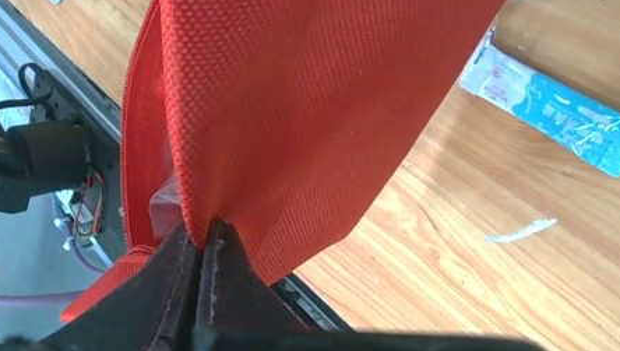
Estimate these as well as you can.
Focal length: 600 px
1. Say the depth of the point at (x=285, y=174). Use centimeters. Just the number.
15.4
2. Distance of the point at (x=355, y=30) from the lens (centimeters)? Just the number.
13.6
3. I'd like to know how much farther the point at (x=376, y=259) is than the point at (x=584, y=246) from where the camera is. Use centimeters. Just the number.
7.2
